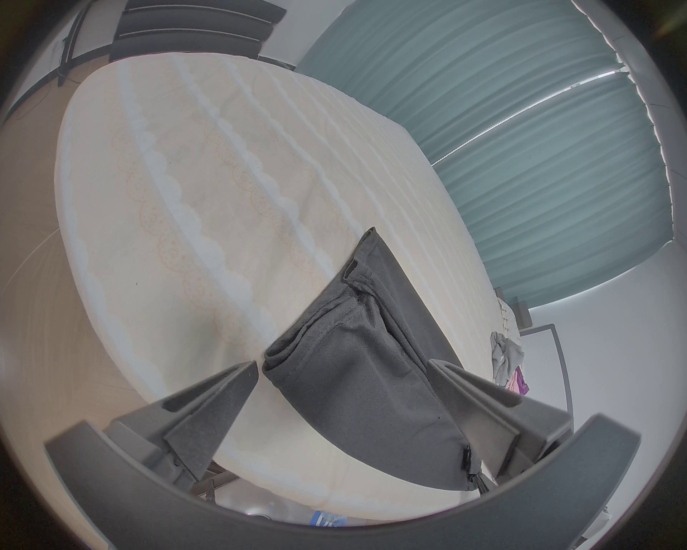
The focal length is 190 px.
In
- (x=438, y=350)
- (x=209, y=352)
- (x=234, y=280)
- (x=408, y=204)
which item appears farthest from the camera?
(x=408, y=204)

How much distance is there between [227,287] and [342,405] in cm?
12.0

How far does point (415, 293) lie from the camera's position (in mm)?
243

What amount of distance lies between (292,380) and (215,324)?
6.1 centimetres

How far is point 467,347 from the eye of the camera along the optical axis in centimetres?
37.0

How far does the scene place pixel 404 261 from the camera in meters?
0.273

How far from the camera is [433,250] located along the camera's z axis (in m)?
0.389

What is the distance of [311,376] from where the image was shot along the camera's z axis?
4.67 inches

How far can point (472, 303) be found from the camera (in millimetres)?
513

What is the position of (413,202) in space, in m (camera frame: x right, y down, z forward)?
(0.166, -0.170, 0.404)

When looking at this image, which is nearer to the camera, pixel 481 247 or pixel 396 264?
pixel 396 264

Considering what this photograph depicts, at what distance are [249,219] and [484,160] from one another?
1675mm

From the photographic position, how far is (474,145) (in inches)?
40.34

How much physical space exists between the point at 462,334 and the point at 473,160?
1.436 metres

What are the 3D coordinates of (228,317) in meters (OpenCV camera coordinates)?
(-0.070, 0.026, 0.101)

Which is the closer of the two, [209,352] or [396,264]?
[209,352]

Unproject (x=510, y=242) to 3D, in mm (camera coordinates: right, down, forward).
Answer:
(1438, -279, 1246)

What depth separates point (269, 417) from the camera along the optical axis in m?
0.095

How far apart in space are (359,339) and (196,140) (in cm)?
22.3

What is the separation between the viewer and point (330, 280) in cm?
16.4

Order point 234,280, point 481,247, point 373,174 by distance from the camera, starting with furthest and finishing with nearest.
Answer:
point 481,247, point 373,174, point 234,280

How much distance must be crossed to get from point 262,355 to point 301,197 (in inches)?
5.58

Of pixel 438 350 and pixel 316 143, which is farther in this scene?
pixel 438 350
